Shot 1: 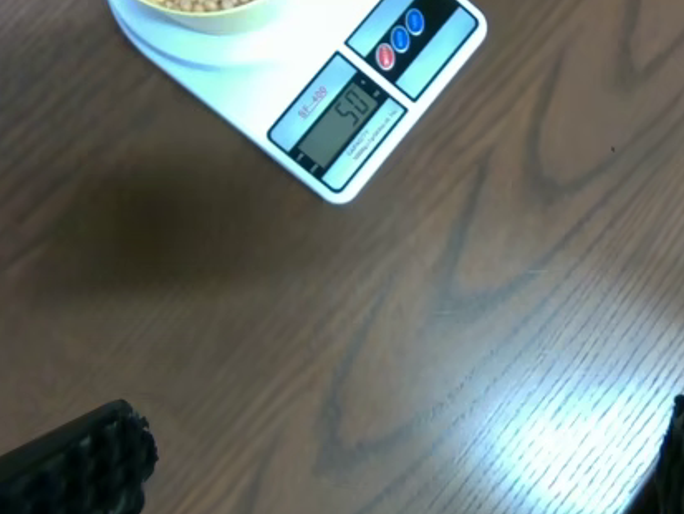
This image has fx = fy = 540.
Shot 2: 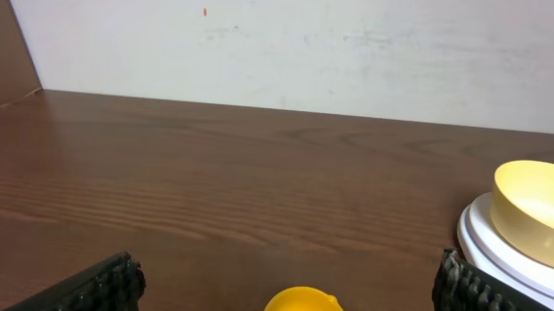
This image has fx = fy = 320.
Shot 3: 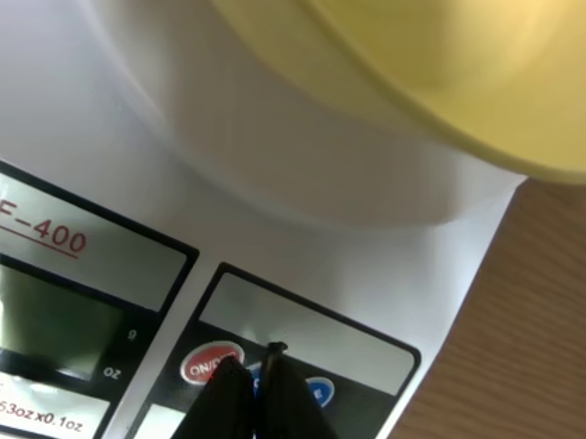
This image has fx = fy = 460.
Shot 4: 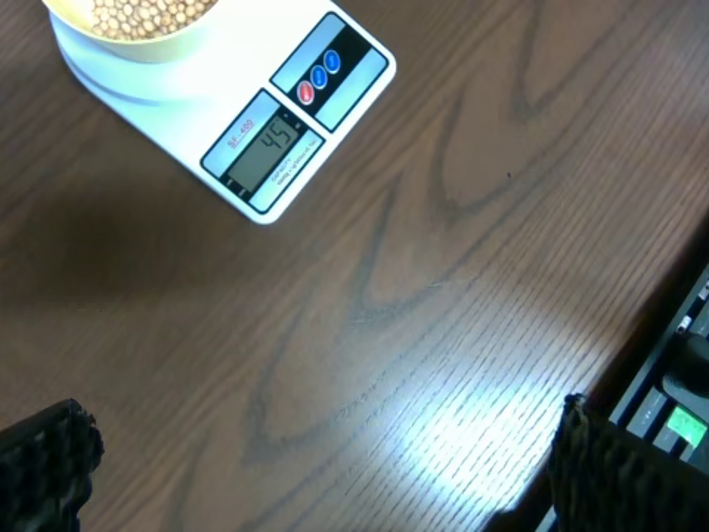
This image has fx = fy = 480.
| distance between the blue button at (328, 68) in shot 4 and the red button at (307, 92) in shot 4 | 2 centimetres |
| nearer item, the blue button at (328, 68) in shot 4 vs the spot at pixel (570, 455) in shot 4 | the spot at pixel (570, 455) in shot 4 |
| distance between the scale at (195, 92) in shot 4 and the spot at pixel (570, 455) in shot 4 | 30 centimetres |
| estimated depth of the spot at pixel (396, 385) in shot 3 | 13 centimetres |
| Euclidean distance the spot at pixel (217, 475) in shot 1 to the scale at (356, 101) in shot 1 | 24 centimetres |
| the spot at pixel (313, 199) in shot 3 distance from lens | 10 centimetres |
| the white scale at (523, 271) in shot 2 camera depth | 26 centimetres |
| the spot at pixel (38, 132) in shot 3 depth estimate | 8 centimetres |
